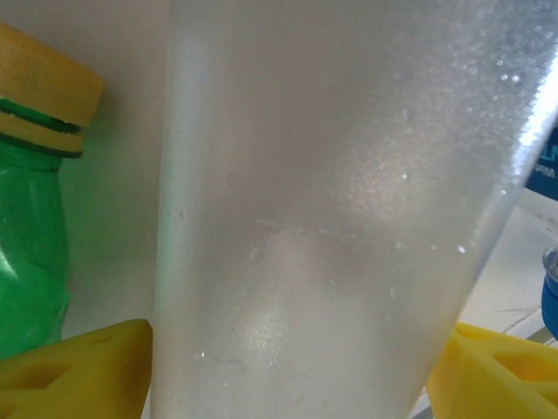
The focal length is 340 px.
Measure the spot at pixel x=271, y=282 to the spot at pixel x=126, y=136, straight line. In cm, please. My estimate is 6.3 cm.
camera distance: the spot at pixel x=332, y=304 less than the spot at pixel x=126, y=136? Yes.
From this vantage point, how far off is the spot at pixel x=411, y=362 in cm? Somewhere near 7.3 cm.
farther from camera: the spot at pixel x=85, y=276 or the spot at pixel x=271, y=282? The spot at pixel x=85, y=276.
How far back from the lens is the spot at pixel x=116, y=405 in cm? 7.5 cm or so.
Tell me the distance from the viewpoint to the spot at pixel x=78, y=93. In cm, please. 7.4 cm from the camera.
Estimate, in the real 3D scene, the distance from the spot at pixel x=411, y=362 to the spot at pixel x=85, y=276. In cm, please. Around 10.3 cm.
